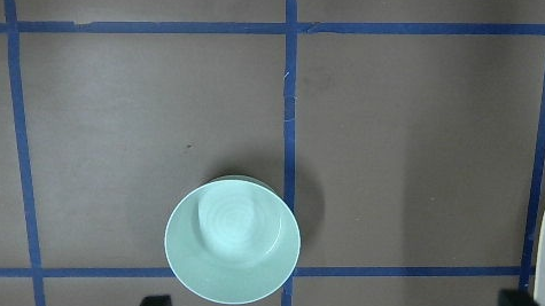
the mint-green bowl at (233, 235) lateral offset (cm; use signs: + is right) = -7.1
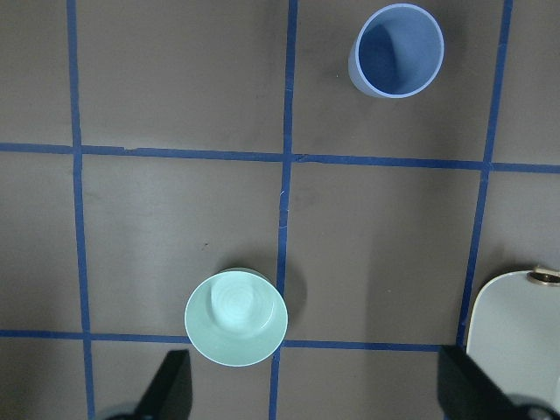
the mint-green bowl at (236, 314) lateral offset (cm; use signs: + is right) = -7.1
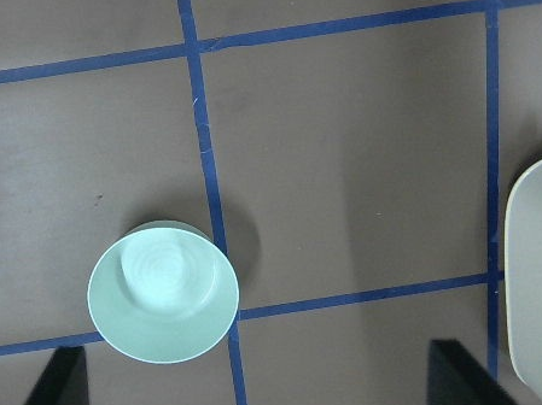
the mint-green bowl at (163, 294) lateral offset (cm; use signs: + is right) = -5.6
